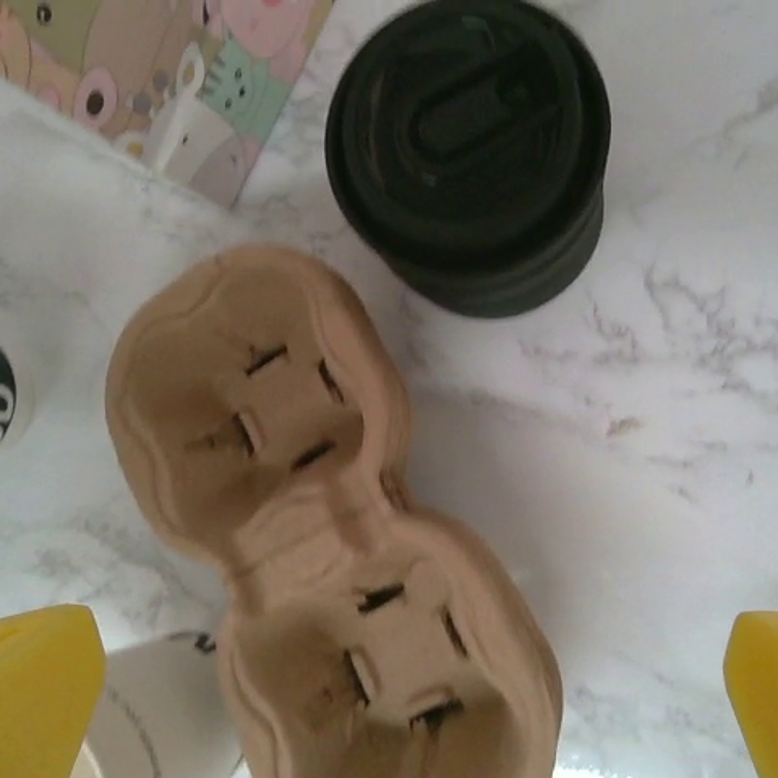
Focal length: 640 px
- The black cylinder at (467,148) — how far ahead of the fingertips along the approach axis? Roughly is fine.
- 5 in.
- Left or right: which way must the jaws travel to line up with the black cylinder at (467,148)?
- Right.
